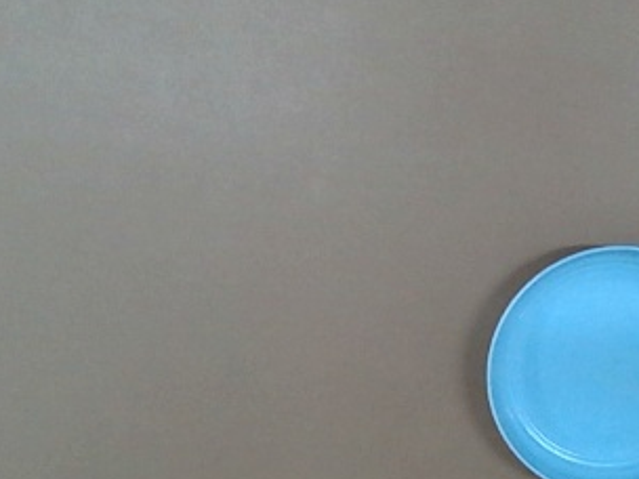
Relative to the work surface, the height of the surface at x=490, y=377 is 2.3 cm.
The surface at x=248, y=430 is 0.0 cm above the work surface.
